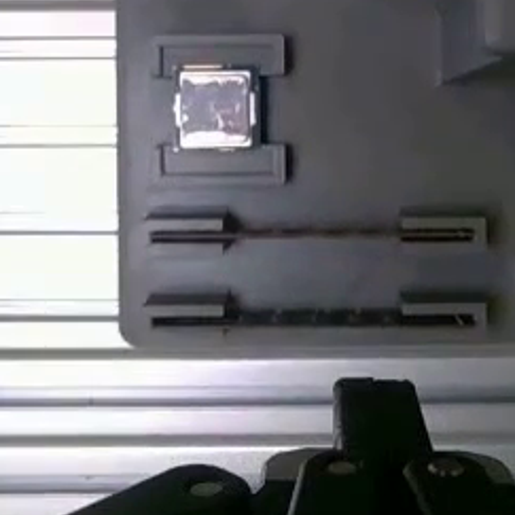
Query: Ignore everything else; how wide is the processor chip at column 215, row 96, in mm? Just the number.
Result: 34
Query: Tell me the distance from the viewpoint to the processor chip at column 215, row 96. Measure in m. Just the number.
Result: 0.356
